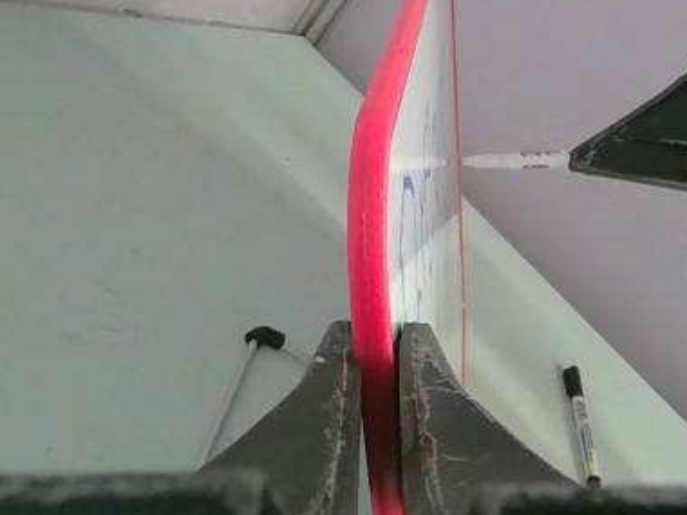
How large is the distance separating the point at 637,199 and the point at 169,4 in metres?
0.514

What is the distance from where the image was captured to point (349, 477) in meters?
0.078

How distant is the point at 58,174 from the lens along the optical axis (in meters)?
0.483

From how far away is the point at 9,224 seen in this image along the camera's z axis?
429mm

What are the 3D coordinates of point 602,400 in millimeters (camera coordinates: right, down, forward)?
(241, 132, 708)

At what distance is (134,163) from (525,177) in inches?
18.80

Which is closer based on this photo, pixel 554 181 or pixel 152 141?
pixel 152 141

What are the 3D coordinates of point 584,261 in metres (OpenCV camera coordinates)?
(0.270, 0.004, 0.851)

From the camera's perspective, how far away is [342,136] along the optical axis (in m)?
0.797

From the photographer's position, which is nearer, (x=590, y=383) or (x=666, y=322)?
(x=590, y=383)

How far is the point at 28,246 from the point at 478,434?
1.253 feet

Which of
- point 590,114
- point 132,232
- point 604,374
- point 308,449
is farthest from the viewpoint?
point 590,114

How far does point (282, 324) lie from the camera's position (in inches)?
19.92

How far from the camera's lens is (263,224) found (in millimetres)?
581

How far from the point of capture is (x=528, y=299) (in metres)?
0.771

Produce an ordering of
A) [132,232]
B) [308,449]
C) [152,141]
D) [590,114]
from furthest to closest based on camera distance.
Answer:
[590,114] → [152,141] → [132,232] → [308,449]

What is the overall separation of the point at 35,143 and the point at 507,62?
0.540 metres

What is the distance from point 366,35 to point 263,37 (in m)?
0.135

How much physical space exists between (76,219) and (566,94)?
0.560m

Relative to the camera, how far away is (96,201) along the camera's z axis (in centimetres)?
48.4

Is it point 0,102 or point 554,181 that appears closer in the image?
point 0,102

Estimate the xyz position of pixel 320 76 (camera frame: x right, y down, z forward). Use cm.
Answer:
(-2.4, -20.4, 87.9)

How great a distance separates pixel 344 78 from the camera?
961 millimetres
